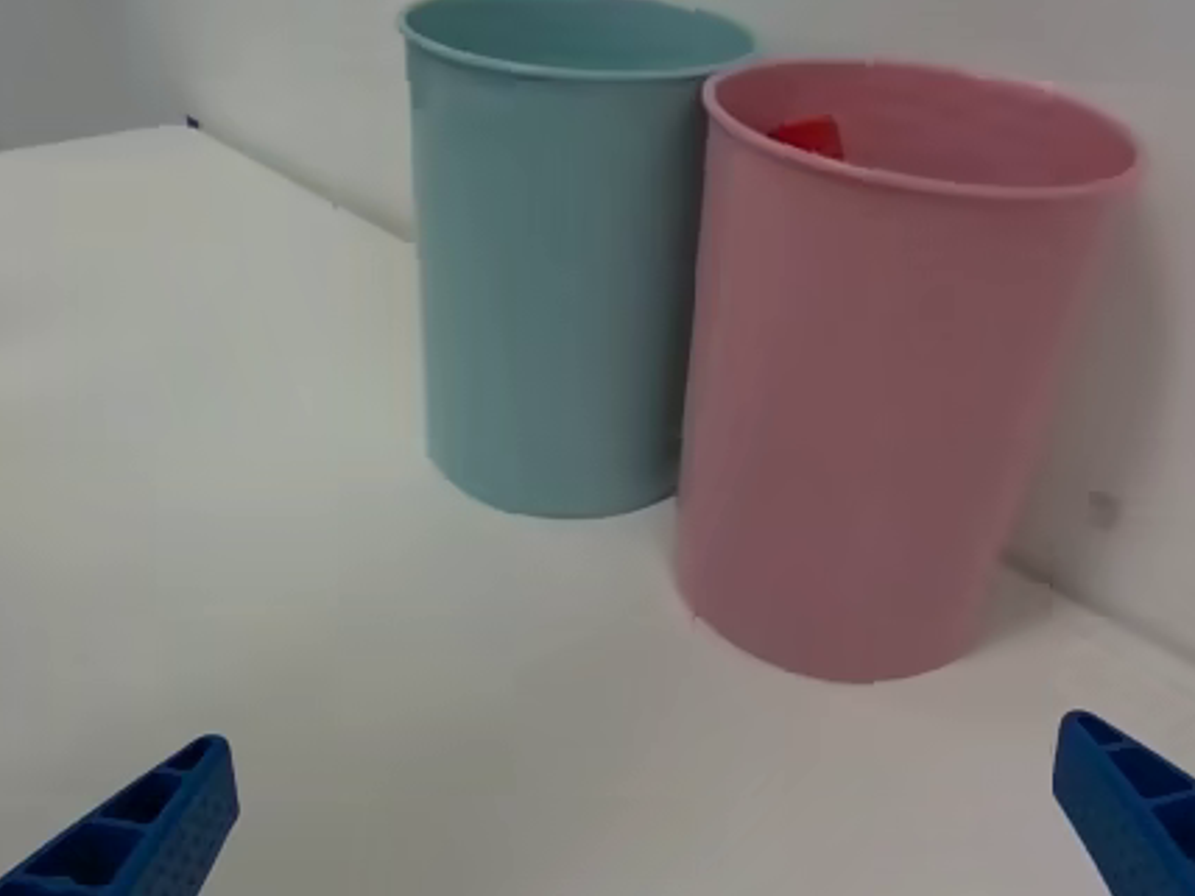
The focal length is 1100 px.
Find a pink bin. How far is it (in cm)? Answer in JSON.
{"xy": [866, 392], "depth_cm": 39.7}
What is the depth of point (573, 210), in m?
0.458
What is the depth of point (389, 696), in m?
0.442
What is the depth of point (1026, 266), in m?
0.367
